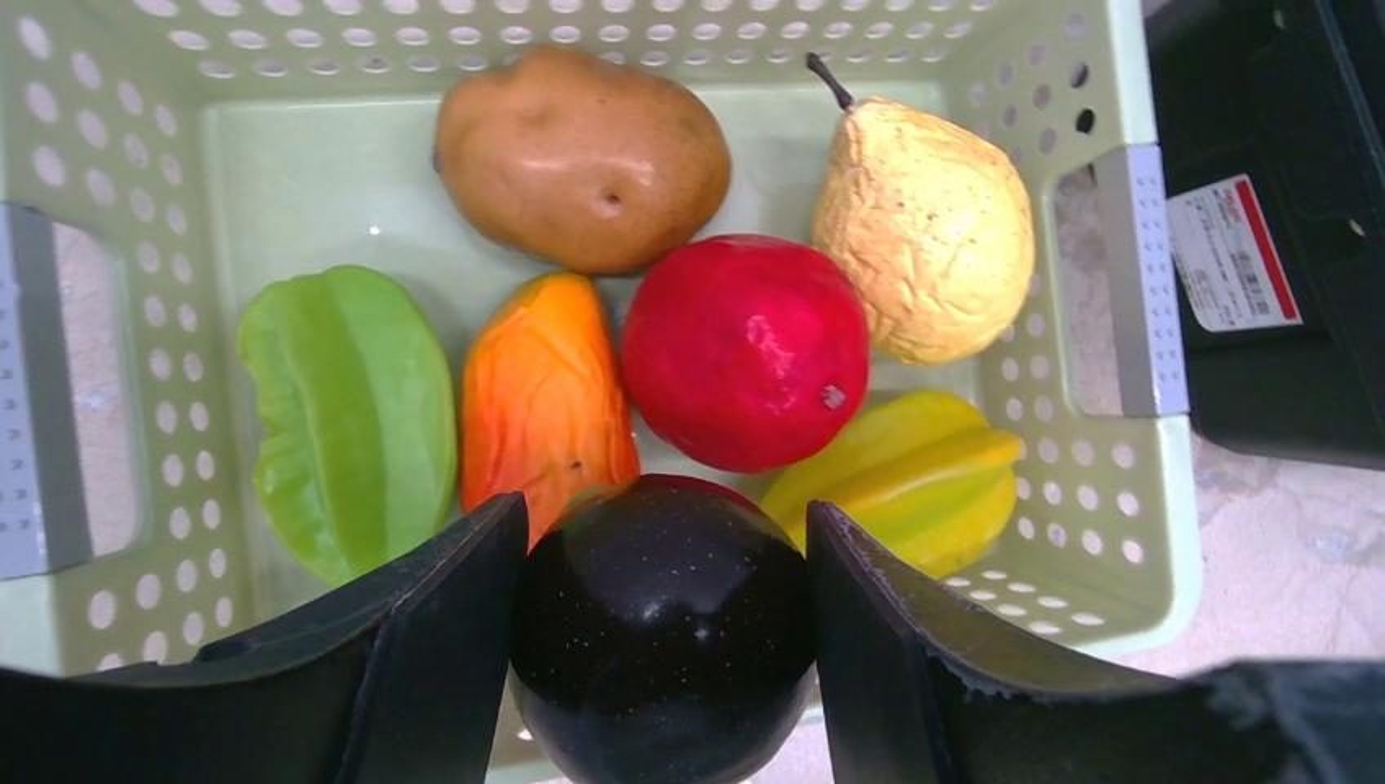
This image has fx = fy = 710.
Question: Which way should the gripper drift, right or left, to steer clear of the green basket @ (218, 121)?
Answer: right

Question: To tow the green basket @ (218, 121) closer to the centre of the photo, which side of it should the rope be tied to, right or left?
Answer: right

